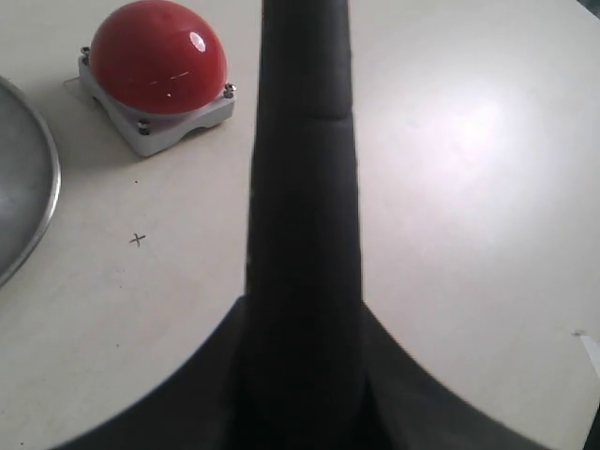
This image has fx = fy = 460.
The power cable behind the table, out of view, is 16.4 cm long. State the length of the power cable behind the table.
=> The power cable is 16.4 cm long.
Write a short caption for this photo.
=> Wrist-camera view of a tabletop
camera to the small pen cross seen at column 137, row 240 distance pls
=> 29.6 cm or so.
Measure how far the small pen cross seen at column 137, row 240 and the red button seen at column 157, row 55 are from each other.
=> Looks like 11.8 cm.
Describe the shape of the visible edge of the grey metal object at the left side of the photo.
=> Its visible edge is a smooth, rounded curve.
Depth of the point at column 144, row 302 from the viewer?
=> Around 28.0 cm.
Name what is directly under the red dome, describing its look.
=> A pale, light-grey base
